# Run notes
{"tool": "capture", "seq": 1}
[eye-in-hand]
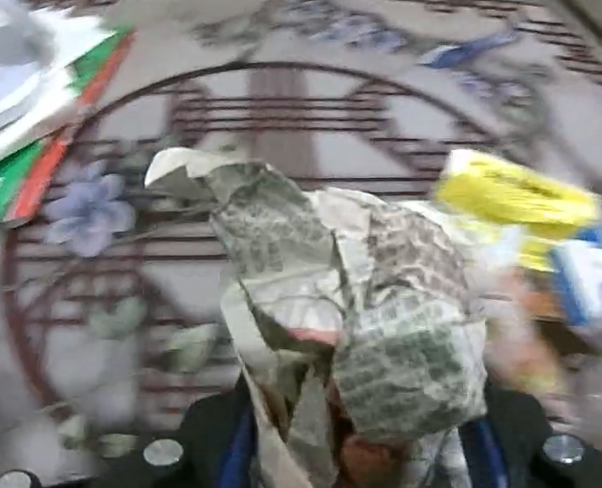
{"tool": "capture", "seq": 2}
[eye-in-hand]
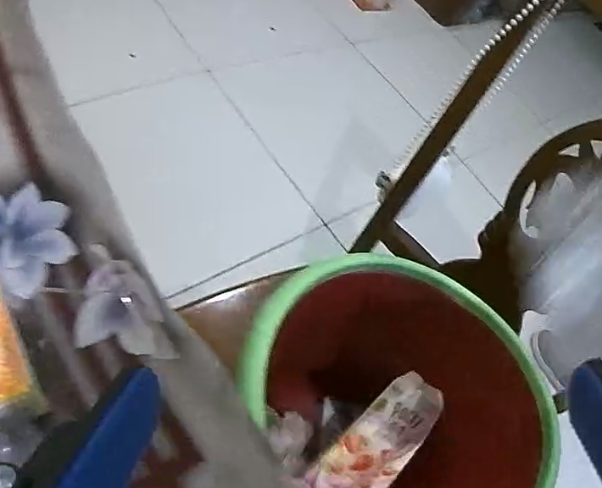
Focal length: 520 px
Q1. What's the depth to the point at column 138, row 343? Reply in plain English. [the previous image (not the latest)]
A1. The z-distance from the camera to the point at column 138, row 343 is 308 mm.

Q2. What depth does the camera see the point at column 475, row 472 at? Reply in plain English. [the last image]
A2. The point at column 475, row 472 has a depth from the camera of 417 mm.

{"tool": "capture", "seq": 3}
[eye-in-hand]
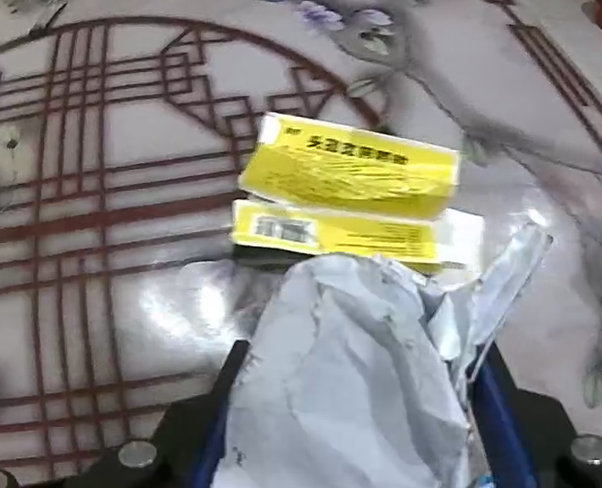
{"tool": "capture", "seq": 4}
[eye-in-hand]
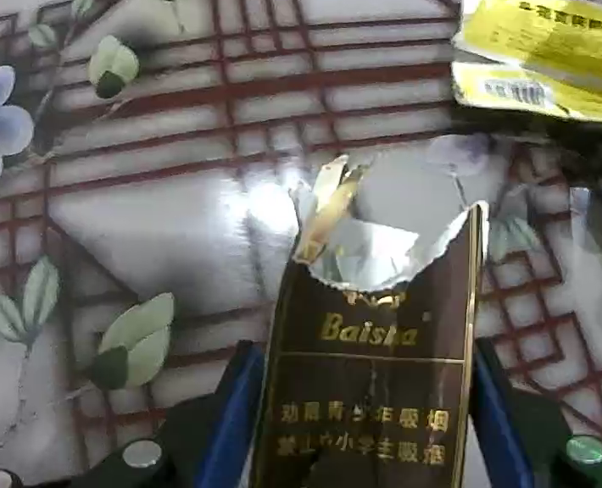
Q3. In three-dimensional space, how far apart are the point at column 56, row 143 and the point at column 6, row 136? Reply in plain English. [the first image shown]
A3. Going straight from the point at column 56, row 143 to the point at column 6, row 136 covers 46 mm.

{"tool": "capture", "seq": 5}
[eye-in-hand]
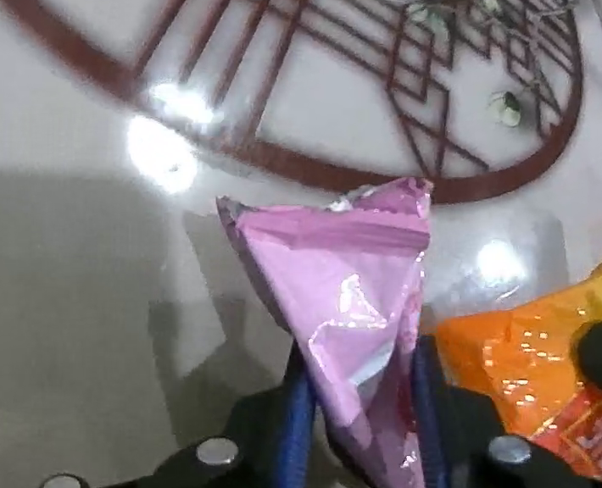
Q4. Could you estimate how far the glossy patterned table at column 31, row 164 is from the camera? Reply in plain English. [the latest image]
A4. The camera's distance to the glossy patterned table at column 31, row 164 comes out to 133 mm.

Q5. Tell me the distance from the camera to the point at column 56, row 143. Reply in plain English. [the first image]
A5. The point at column 56, row 143 lies at roughly 400 mm from the camera.

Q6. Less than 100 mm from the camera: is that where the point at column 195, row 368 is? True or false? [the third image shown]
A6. false

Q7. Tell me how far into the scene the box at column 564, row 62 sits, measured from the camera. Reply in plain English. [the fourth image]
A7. Along the camera's viewing axis, the box at column 564, row 62 is 226 mm out.

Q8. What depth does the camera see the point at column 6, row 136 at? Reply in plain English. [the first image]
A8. The point at column 6, row 136 has a depth from the camera of 369 mm.

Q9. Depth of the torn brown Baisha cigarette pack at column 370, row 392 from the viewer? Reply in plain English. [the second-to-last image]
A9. The torn brown Baisha cigarette pack at column 370, row 392 appears at a camera distance of 105 mm.

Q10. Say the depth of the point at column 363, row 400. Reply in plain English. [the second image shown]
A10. The point at column 363, row 400 is at a depth of 499 mm.

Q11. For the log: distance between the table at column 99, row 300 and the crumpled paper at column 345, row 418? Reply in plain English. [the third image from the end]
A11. A straight line from the table at column 99, row 300 to the crumpled paper at column 345, row 418 would be 216 mm long.

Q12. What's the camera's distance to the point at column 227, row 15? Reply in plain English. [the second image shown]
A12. The range from the camera to the point at column 227, row 15 is 1654 mm.

